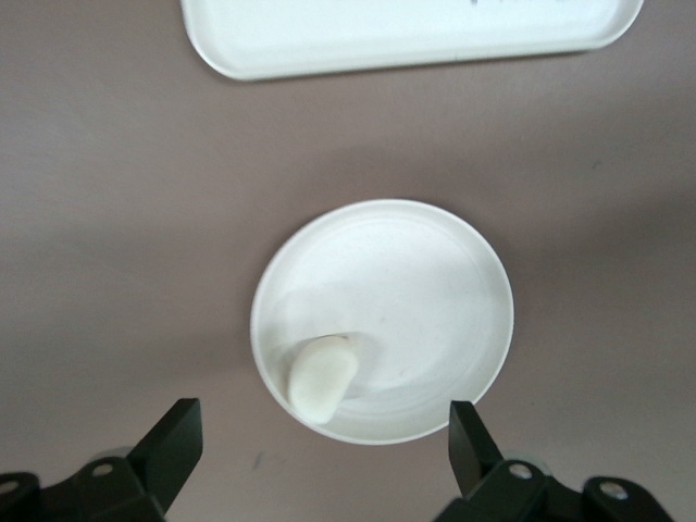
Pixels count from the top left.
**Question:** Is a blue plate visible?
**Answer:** No

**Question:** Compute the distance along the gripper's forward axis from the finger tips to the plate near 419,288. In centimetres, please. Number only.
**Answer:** 17.0

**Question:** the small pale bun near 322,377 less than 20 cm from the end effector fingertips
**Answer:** Yes

